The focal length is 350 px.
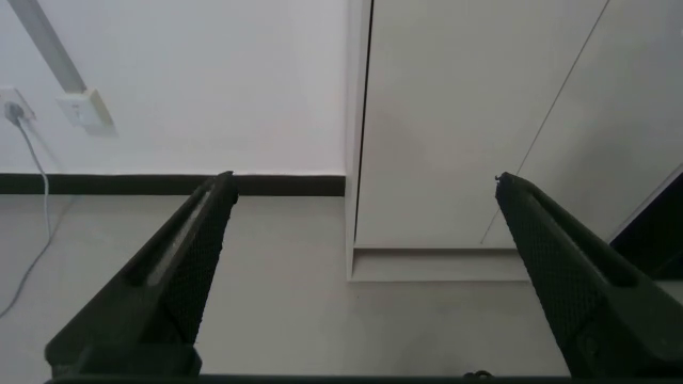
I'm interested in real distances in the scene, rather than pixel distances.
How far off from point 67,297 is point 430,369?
0.751 meters

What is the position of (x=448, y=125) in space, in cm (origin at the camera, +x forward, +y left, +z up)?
(46.0, -14.4, 9.5)

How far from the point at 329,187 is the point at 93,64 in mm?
554

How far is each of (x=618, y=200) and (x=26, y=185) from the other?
1.297m

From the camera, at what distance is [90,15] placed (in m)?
0.610

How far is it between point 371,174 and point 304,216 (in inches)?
15.54

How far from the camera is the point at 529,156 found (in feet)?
1.650

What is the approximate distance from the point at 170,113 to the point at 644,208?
0.914 m

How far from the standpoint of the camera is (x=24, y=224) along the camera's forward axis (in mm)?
842

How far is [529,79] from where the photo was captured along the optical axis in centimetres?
41.7

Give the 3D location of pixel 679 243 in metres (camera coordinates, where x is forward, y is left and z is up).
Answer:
(0.690, -0.678, -0.093)

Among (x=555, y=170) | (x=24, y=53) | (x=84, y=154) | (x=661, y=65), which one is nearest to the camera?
(x=661, y=65)

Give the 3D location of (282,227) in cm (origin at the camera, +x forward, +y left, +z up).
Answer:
(85.7, 14.1, -7.5)

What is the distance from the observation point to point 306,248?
0.820 m

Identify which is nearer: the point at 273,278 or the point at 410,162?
the point at 410,162

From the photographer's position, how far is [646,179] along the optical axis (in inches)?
21.37

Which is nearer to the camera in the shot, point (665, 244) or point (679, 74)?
point (679, 74)

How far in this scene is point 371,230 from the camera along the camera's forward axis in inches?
24.39

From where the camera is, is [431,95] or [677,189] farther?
[677,189]

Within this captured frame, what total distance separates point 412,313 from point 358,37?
55.3 centimetres

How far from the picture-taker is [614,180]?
54.3cm

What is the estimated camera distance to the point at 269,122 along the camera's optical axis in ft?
2.520

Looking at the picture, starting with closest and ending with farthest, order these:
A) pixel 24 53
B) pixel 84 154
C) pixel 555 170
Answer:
pixel 555 170 < pixel 24 53 < pixel 84 154
